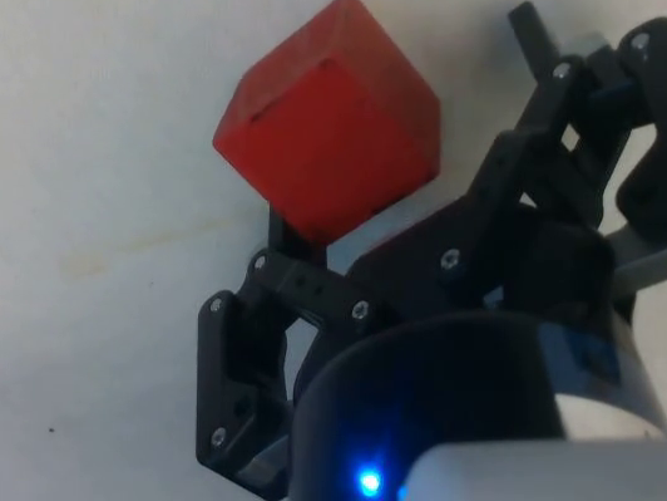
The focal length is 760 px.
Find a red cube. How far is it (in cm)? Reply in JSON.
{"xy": [327, 136], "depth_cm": 21.6}
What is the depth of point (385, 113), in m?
0.209
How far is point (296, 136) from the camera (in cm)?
21.7
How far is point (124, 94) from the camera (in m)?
0.274
